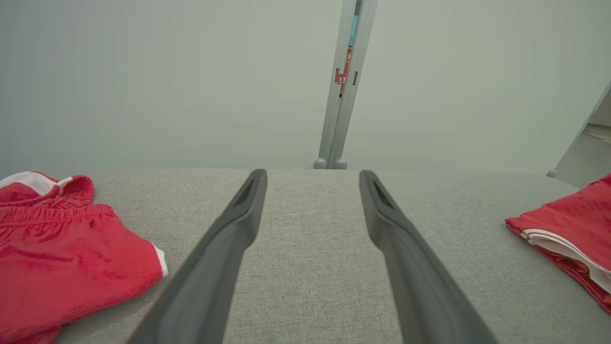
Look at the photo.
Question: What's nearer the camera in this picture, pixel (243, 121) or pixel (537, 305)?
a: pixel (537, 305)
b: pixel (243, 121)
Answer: a

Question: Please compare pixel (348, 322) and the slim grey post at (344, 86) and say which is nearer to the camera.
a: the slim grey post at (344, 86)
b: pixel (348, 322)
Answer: b

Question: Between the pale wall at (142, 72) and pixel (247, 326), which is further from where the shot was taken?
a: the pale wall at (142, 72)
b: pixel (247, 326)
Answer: a

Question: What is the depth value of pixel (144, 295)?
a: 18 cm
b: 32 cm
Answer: a

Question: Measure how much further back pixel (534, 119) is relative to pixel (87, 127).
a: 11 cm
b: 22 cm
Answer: b

